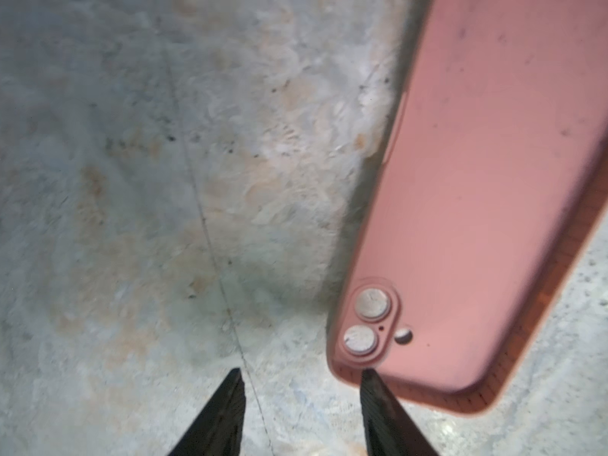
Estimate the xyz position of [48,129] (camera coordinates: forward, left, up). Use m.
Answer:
(0.110, 0.111, 0.040)

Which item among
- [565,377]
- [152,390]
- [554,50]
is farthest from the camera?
[152,390]

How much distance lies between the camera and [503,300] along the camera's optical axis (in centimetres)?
10.5

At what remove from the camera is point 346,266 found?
0.359 feet

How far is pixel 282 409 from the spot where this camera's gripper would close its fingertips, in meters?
0.053

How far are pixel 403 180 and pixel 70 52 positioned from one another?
0.457 feet

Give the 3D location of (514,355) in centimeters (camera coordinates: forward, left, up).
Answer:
(10.4, -8.6, -4.9)

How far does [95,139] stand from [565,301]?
0.204m

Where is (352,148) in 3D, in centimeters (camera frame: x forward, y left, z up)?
(9.9, -1.8, 2.8)

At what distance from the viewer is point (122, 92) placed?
103mm

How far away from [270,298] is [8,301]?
146 millimetres

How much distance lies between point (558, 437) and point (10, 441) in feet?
1.046

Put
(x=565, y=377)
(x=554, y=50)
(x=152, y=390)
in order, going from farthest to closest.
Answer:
(x=152, y=390)
(x=565, y=377)
(x=554, y=50)

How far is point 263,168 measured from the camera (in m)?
0.104

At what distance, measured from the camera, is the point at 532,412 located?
0.116 m

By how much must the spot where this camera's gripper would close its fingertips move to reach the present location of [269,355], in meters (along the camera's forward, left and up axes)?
(0.032, 0.015, -0.005)

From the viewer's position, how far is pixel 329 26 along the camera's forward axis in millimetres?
91

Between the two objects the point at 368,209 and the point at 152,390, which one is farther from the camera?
the point at 152,390

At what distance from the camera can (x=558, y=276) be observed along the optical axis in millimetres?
95

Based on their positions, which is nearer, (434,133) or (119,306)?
(434,133)

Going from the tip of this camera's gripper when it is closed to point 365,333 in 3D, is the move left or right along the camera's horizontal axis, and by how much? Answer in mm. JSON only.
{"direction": "right", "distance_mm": 30}

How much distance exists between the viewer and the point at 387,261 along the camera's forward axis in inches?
4.15

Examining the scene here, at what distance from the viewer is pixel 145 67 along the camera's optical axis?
100mm

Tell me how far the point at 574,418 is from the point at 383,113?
152 mm

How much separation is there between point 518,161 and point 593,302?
0.064 metres

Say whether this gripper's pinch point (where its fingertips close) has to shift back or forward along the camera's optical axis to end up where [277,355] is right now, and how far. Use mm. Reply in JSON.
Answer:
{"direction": "forward", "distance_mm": 31}

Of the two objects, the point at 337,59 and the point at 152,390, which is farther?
the point at 152,390
